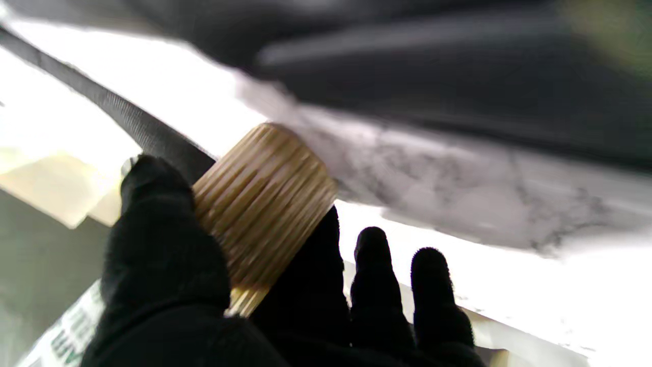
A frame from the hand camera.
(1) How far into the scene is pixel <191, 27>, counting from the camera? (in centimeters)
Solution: Roughly 8.6 cm.
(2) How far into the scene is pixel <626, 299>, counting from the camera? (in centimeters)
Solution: Roughly 13.7 cm.
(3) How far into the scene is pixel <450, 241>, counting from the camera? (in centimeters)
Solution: Roughly 16.2 cm.
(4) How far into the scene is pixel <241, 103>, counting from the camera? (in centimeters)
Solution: Roughly 11.4 cm.
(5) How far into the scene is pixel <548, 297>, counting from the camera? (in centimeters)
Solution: Roughly 18.2 cm.
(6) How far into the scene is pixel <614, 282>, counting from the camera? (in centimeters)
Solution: Roughly 12.6 cm.
